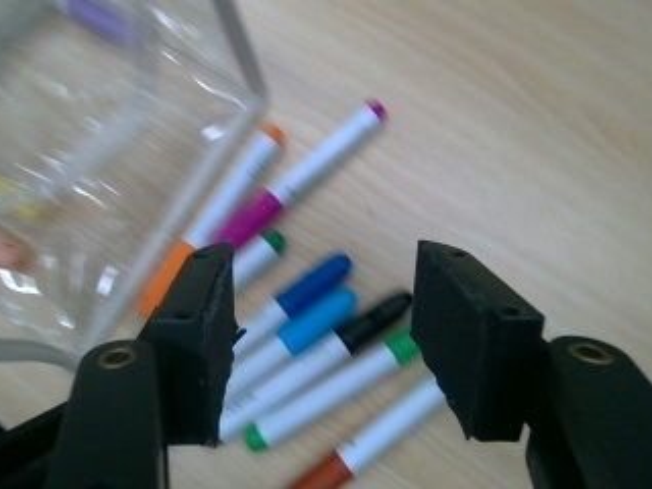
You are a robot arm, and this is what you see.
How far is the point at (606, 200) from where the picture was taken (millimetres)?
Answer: 283 millimetres.
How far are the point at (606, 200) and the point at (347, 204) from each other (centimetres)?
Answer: 15.7 centimetres.
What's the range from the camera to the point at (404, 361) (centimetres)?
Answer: 24.0 centimetres.
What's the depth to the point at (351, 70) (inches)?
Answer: 11.6 inches.
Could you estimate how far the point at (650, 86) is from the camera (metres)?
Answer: 0.304 metres.
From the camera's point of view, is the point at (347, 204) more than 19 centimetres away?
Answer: Yes.
